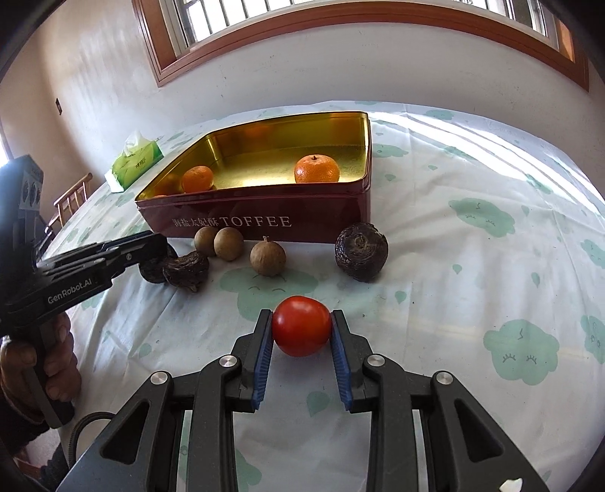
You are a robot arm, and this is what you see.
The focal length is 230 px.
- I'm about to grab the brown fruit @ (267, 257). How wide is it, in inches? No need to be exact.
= 1
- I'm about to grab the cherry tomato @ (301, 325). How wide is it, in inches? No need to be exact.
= 1
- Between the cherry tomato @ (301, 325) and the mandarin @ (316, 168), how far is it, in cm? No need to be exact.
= 14
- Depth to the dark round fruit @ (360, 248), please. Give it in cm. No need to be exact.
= 14
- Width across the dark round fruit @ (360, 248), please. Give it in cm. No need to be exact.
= 3
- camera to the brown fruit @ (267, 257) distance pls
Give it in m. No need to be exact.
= 0.15
